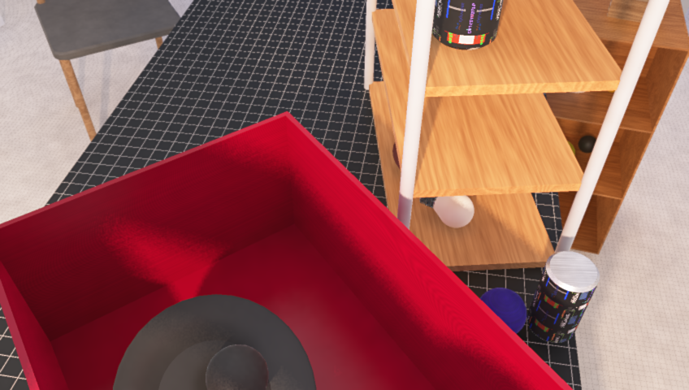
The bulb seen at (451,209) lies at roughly 93 centimetres from the camera.
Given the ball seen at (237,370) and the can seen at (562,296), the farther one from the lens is the can.
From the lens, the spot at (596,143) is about 76 centimetres away.
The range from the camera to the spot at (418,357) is 79 centimetres.
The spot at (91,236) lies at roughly 76 centimetres from the camera.
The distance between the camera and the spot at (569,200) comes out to 214 centimetres.
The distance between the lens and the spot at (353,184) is 74 centimetres.
